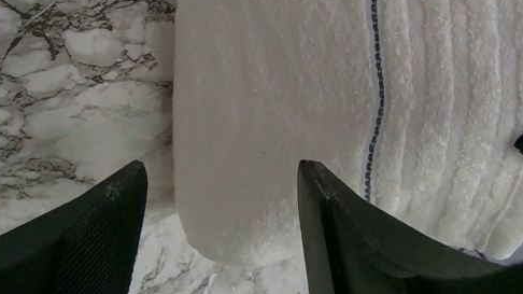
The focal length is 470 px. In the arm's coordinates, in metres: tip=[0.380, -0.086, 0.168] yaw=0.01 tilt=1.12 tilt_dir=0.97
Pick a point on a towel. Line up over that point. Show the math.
Towel: at (378, 57)
Going straight down, the gripper lands at: (6, 138)
Offset right in the image ≈ 0.051 m
Offset up in the image ≈ 0.036 m
Image right, in the arm's axes = (cos(yaw), sin(yaw)) = (cos(0.01), sin(0.01)) = (1.000, 0.010)
Image up, in the arm's axes = (-sin(yaw), cos(yaw)) = (-0.010, 1.000)
Move = offset right × image right + offset up × image up = 0.051 × (1.000, 0.010) + 0.036 × (-0.010, 1.000) = (0.051, 0.037) m
Goal = tip + move = (0.380, -0.086) + (0.051, 0.037) = (0.431, -0.049) m
Distance to move = √(0.051² + 0.037²) = 0.063 m
Already lined up (within 0.02 m)? 0.063 ≥ 0.02, so no
